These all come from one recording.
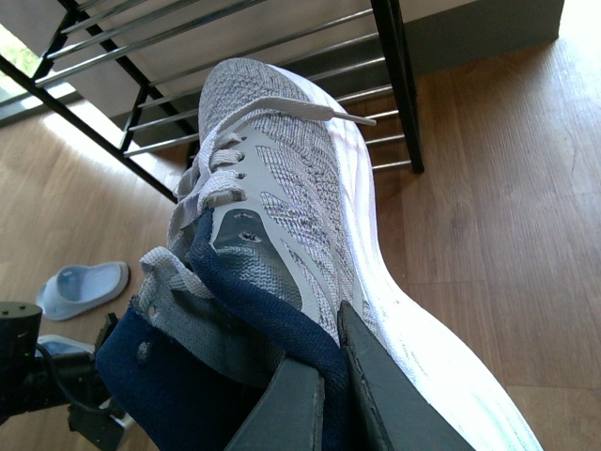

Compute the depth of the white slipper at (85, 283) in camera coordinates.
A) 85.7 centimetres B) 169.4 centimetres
A
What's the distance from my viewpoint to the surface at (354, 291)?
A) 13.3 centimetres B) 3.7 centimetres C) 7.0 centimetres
A
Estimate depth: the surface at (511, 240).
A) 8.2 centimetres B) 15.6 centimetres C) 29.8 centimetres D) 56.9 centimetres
D
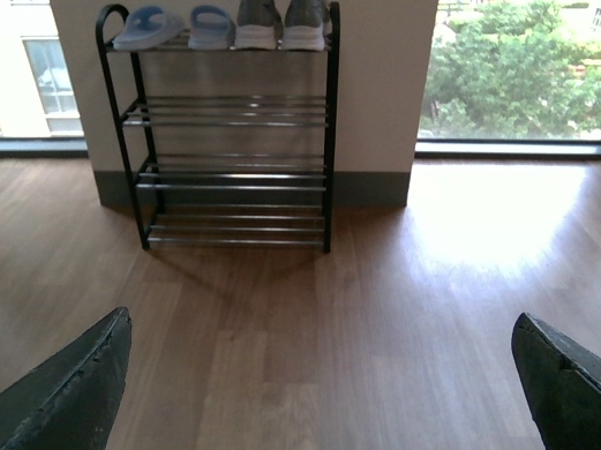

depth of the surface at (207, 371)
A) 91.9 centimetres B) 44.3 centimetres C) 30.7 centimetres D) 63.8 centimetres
A
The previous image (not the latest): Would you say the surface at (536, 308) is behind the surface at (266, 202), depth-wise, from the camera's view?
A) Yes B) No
A
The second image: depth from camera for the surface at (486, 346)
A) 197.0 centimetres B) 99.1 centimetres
B
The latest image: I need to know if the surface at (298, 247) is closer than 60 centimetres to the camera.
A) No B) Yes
A
